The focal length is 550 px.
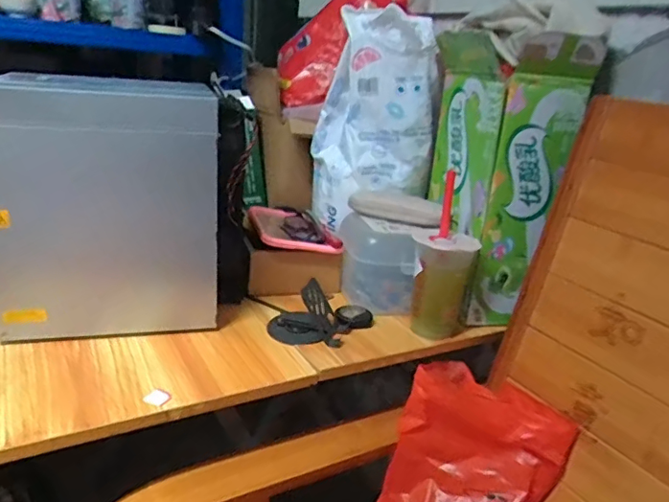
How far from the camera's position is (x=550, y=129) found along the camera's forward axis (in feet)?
2.347

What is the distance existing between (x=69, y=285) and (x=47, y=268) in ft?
0.099

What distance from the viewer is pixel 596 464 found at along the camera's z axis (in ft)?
2.007

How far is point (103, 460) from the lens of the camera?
1.152 meters

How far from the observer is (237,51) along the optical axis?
5.582 feet

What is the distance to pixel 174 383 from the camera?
0.594 m

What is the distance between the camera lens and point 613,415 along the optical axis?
0.600m

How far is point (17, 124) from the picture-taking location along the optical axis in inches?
22.34

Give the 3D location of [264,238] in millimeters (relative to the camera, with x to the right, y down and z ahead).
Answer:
(-102, -19, 794)

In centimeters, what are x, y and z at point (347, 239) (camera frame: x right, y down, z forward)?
(1.9, -1.8, 81.6)

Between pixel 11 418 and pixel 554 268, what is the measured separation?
0.617 m

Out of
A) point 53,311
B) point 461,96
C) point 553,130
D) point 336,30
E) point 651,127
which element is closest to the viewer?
point 651,127

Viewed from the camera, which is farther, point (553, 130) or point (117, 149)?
point (553, 130)

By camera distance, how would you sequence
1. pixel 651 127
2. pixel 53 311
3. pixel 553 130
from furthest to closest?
pixel 553 130 → pixel 53 311 → pixel 651 127

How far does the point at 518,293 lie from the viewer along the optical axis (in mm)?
768

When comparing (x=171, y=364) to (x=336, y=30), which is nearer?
(x=171, y=364)

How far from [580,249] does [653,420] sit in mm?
200

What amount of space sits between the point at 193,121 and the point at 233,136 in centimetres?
11.0

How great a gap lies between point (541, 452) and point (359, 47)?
619mm

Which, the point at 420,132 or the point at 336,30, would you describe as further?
the point at 336,30

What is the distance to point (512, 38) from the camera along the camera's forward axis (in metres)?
0.709

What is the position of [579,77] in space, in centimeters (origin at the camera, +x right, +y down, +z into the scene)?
(30.4, -21.6, 68.4)

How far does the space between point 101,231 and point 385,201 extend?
1.297 feet
